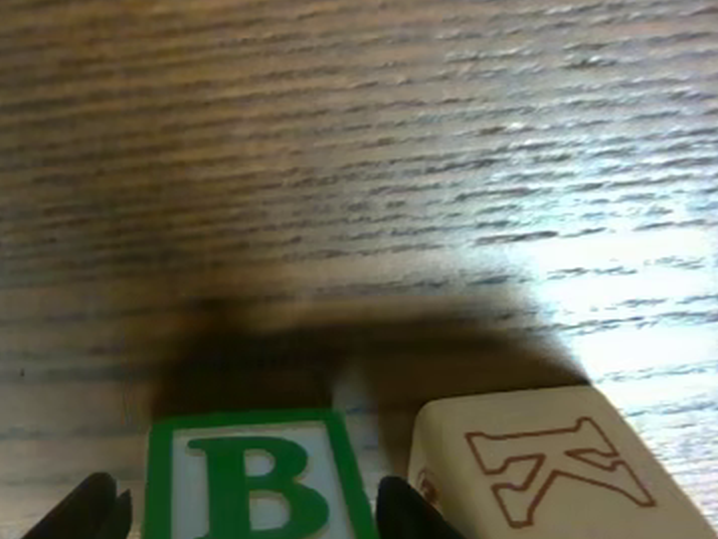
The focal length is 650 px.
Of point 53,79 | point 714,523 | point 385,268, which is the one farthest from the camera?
point 714,523

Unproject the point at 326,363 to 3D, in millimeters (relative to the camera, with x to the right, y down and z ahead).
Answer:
(-5, 14, 99)

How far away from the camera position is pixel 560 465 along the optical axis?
0.323 feet

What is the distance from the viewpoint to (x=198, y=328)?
0.09m

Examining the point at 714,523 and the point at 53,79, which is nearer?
the point at 53,79

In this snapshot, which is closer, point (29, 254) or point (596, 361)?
point (29, 254)

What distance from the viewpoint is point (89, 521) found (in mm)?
74

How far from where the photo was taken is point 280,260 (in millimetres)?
88

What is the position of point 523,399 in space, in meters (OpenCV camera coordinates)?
(0.025, 0.021, 0.109)

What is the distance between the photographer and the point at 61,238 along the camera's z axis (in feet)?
0.26

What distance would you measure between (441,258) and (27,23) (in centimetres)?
6.0

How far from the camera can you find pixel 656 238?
10.1cm

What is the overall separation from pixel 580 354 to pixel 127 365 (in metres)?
0.07

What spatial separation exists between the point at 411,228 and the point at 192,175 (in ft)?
0.10

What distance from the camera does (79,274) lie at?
0.08 metres

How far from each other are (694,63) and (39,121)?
80 mm

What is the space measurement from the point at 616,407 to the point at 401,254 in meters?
0.05

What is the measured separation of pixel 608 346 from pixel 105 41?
0.283 feet

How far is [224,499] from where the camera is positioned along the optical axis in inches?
3.24

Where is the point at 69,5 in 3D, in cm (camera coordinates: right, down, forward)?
(-3.1, -2.9, 6.6)

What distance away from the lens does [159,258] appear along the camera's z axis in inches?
3.29

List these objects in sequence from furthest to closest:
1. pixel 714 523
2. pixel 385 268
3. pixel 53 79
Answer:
1. pixel 714 523
2. pixel 385 268
3. pixel 53 79
